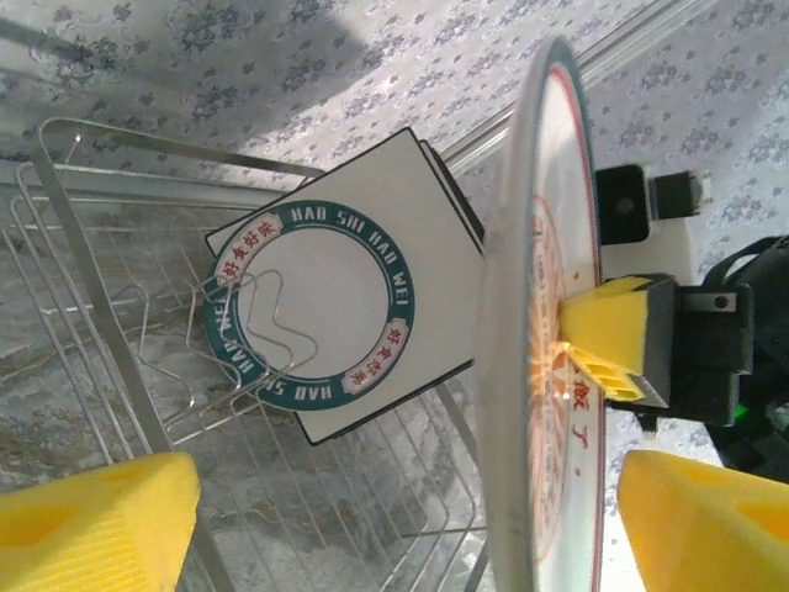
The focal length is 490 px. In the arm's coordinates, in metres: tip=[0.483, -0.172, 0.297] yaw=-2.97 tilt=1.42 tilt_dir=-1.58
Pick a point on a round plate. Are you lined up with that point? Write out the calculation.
Round plate: pixel (308, 308)
Spot straight below the gripper: below the image
Error right in the image ≈ 0.091 m
Error up in the image ≈ 0.272 m
Image right, in the arm's axes = (cos(yaw), sin(yaw)) = (cos(-2.97), sin(-2.97)) = (-0.985, -0.171)
Image up, in the arm's axes = (-sin(yaw), cos(yaw)) = (0.171, -0.985)
Move = error right · image right + error up · image up = 0.091 · (-0.985, -0.171) + 0.272 · (0.171, -0.985) = (-0.043, -0.283) m
Target = tip + move = (0.483, -0.172) + (-0.043, -0.283) = (0.440, -0.455) m
Distance to move = √((-0.043)² + (-0.283)²) = 0.286 m
Lined up (within 0.02 m)? 0.286 ≥ 0.02, so no
